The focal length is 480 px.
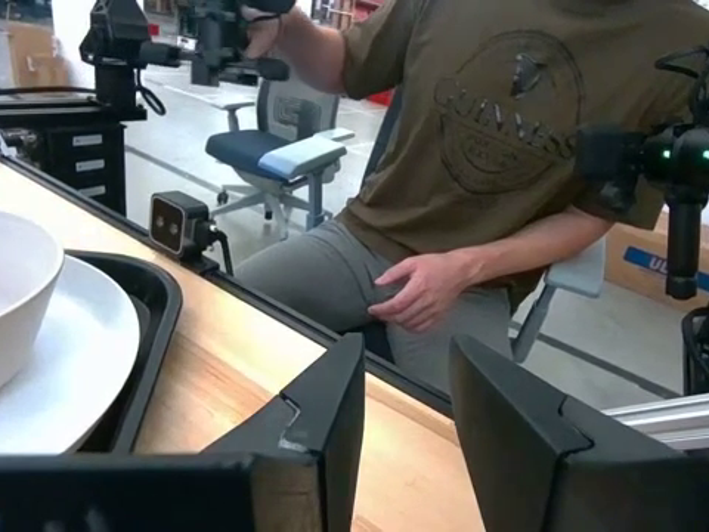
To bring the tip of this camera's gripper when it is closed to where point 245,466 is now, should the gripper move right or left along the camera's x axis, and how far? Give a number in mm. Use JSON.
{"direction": "left", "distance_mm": 20}

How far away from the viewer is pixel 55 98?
29.95 inches

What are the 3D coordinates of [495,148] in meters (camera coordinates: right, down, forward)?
(0.169, -0.140, 0.569)

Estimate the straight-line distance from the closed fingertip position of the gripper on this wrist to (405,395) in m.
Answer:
0.209

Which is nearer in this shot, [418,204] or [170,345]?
[170,345]

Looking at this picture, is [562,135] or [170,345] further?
[562,135]

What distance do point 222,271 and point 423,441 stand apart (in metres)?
0.235

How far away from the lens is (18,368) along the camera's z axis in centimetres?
24.7

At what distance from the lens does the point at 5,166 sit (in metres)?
0.557

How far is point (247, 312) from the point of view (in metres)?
0.380

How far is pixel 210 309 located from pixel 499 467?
0.330 m

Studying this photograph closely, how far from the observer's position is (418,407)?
300mm

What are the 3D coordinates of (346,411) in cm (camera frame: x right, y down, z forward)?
(-0.1, 2.3, 7.4)

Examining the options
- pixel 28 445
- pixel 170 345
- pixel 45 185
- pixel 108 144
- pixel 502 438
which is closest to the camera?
pixel 502 438

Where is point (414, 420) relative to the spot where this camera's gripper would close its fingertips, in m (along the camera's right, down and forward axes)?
(0.024, 0.073, 0.179)

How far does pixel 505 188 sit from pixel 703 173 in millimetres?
224

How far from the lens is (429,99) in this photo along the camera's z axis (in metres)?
0.602

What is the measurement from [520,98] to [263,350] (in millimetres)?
411

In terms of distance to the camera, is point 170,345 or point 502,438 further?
point 170,345

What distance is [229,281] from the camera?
0.413m

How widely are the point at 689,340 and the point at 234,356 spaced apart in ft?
1.282

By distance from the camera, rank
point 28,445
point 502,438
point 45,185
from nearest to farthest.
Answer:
point 502,438 < point 28,445 < point 45,185

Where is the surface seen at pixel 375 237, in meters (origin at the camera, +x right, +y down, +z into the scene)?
(0.031, -0.041, 0.685)

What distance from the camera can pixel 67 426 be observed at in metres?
0.230

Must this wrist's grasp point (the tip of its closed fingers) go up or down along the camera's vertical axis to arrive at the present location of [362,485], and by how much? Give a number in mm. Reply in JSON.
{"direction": "down", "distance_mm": 92}

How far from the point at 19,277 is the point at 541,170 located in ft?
1.690

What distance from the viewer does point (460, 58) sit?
22.49 inches
